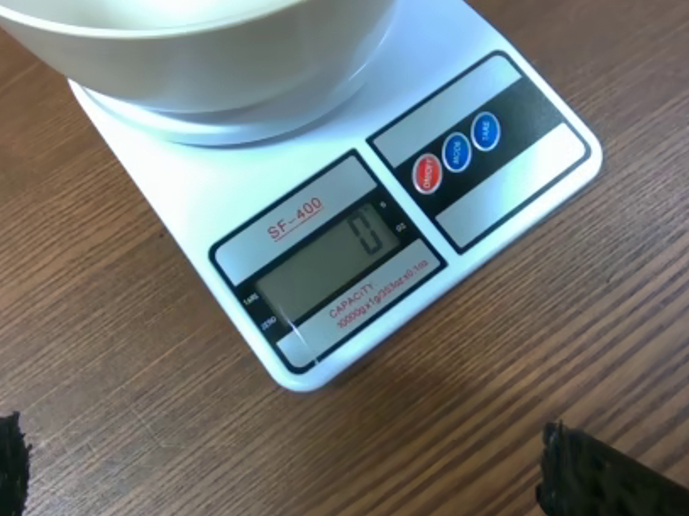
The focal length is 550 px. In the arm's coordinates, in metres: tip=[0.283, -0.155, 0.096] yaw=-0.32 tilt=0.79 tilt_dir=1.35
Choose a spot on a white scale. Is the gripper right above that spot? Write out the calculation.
White scale: pixel (334, 220)
Where the gripper would land: (320, 450)
Gap right in the picture ≈ 0.006 m
Gap up in the picture ≈ 0.079 m
Picture right, in the arm's axes = (cos(yaw), sin(yaw)) = (cos(-0.32), sin(-0.32)) = (0.949, -0.315)
Picture up, in the arm's axes = (-sin(yaw), cos(yaw)) = (0.315, 0.949)
Move = gap right * picture right + gap up * picture up = 0.006 * (0.949, -0.315) + 0.079 * (0.315, 0.949) = (0.031, 0.073) m
Target = tip + move = (0.283, -0.155) + (0.031, 0.073) = (0.314, -0.082) m
Length of the move = sqrt(0.031^2 + 0.073^2) = 0.079 m
Lined up (within 0.02 m)? 0.079 >= 0.02, so no
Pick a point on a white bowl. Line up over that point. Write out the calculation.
White bowl: pixel (266, 36)
Where the gripper would land: (320, 450)
Gap right in the picture ≈ -0.008 m
Gap up in the picture ≈ 0.097 m
Picture right, in the arm's axes = (cos(yaw), sin(yaw)) = (cos(-0.32), sin(-0.32)) = (0.949, -0.315)
Picture up, in the arm's axes = (-sin(yaw), cos(yaw)) = (0.315, 0.949)
Move = gap right * picture right + gap up * picture up = -0.008 * (0.949, -0.315) + 0.097 * (0.315, 0.949) = (0.023, 0.095) m
Target = tip + move = (0.283, -0.155) + (0.023, 0.095) = (0.306, -0.060) m
Length of the move = sqrt(0.023^2 + 0.095^2) = 0.098 m
Lined up before moving (within 0.02 m)? 0.098 >= 0.02, so no
